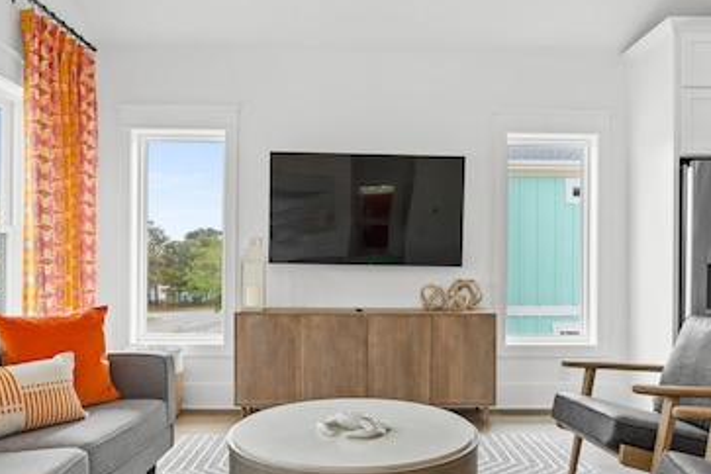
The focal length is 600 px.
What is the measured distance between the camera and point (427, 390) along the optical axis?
12.7 ft

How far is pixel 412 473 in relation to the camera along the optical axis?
5.67 ft

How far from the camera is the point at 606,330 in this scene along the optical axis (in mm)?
4353

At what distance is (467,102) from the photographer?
4429mm

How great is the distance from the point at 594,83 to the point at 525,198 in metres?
0.97

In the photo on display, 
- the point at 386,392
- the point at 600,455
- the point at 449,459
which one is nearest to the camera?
the point at 449,459

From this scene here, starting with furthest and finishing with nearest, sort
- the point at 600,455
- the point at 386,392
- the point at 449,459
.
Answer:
1. the point at 386,392
2. the point at 600,455
3. the point at 449,459

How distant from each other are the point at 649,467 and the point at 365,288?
2371 millimetres

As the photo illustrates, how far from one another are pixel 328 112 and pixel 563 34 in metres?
1.75

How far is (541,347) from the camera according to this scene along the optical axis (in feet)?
14.2

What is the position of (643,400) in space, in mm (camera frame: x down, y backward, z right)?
(1148, -4079, 2016)

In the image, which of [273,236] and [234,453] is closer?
[234,453]

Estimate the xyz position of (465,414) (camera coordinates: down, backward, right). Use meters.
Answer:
(1.26, -4.15, 0.78)

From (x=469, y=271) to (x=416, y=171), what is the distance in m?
0.83

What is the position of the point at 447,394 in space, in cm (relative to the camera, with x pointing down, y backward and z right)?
(105, -390, 61)

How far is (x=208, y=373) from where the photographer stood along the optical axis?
4307 millimetres

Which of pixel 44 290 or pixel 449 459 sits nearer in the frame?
pixel 449 459

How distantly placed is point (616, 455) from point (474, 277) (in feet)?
6.70

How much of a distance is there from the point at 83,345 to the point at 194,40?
257 cm

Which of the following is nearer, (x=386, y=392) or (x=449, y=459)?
(x=449, y=459)

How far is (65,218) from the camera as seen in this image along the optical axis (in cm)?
367

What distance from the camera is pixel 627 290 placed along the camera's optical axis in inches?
170

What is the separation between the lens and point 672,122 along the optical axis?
3.79 m
